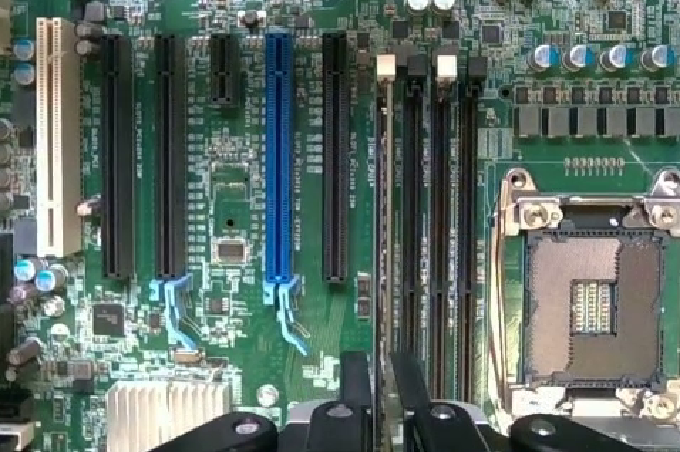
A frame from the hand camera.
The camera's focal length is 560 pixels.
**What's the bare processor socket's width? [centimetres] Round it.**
5

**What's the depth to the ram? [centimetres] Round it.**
20

